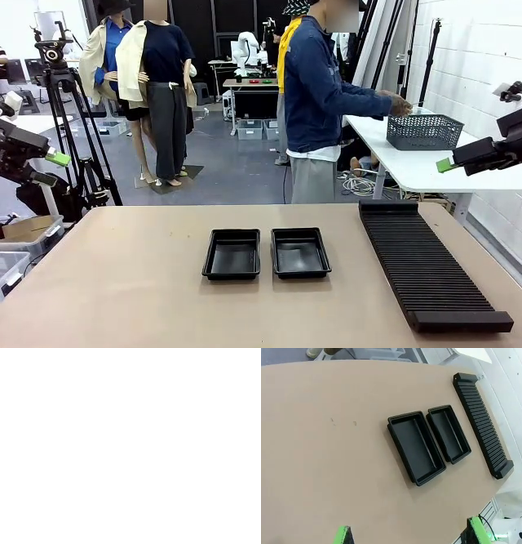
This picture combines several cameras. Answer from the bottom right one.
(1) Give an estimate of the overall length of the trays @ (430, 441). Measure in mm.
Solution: About 191 mm
